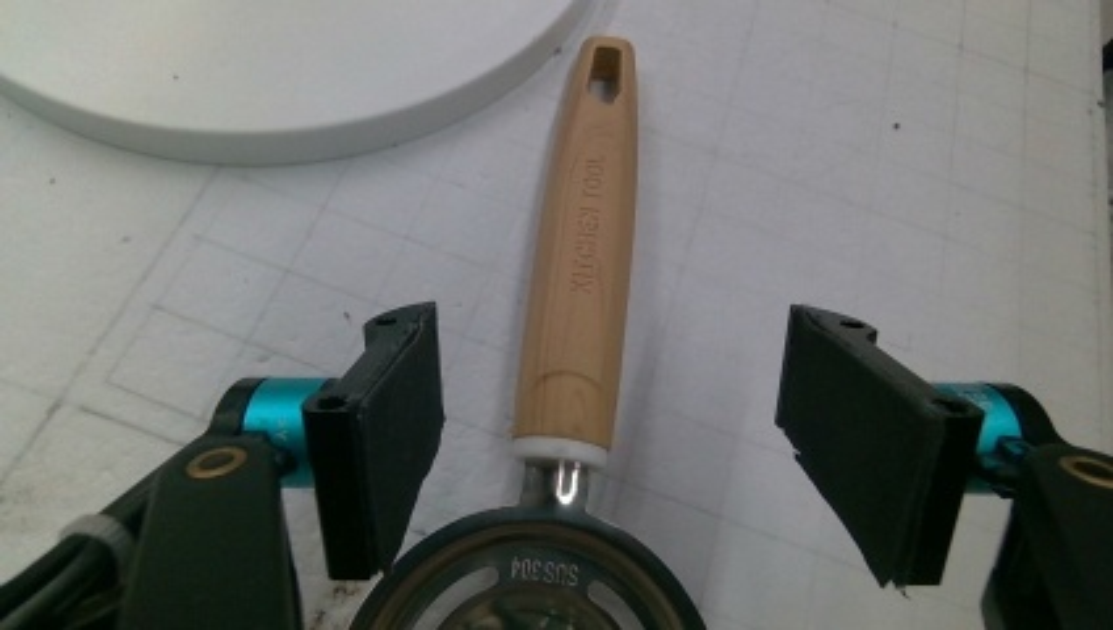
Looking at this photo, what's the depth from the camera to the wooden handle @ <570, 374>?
~12.0 centimetres

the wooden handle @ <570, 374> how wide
~2.2 centimetres

